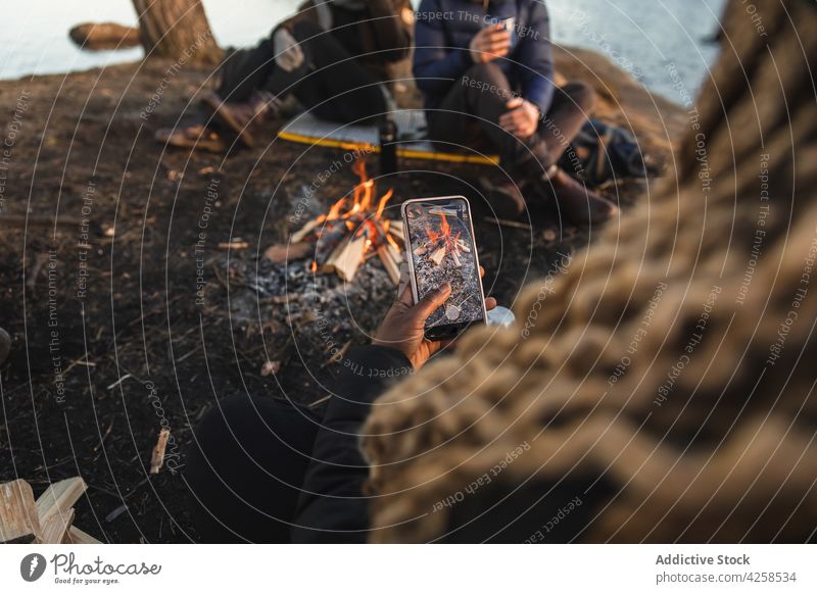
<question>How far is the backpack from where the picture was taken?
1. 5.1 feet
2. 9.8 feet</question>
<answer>2. 9.8 feet</answer>
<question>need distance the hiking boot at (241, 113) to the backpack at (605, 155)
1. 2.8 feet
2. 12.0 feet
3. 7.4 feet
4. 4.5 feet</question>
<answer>4. 4.5 feet</answer>
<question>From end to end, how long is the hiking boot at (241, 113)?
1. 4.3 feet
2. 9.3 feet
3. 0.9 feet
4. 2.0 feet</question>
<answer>3. 0.9 feet</answer>
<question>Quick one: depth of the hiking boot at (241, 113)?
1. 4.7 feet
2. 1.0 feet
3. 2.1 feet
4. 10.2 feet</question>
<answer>4. 10.2 feet</answer>
